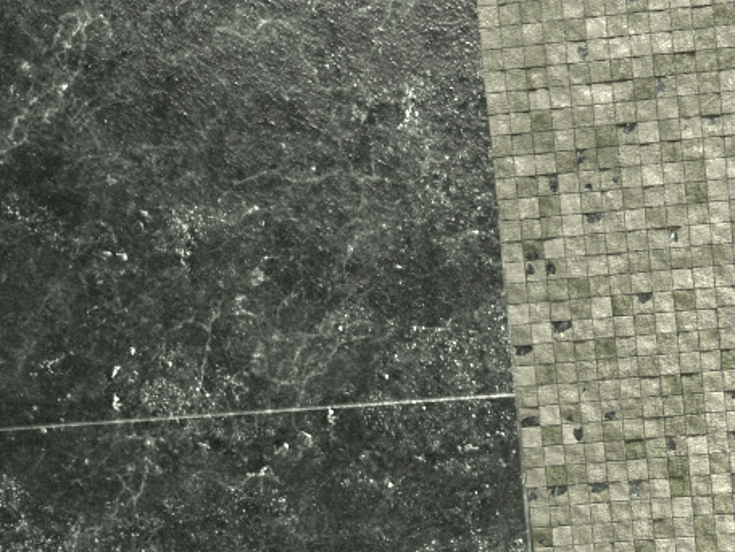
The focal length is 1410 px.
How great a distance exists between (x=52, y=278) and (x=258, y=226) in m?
0.22

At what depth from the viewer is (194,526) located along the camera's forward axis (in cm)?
149

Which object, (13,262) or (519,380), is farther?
(13,262)

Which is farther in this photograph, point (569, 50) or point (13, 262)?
point (13, 262)

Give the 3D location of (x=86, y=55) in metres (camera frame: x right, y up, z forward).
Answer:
(-0.27, 0.21, 1.49)

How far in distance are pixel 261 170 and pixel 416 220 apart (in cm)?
16

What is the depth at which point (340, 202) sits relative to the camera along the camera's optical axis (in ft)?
4.69

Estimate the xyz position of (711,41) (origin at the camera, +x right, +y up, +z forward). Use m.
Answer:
(0.32, 0.22, 1.32)

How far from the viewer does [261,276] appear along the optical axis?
145 centimetres

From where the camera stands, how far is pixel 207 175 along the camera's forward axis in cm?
146

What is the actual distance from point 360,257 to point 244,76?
21cm

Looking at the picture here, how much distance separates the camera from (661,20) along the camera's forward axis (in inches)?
52.5

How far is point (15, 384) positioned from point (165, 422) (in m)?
0.16

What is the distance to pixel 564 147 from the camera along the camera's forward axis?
53.7 inches

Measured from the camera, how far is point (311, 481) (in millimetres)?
1452

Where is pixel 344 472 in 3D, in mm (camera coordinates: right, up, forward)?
(-23, -198, 1442)

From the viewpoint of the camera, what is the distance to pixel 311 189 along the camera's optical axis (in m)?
1.43

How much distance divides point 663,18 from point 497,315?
33 cm

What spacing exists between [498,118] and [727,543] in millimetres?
472

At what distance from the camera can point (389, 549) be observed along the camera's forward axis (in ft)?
4.71
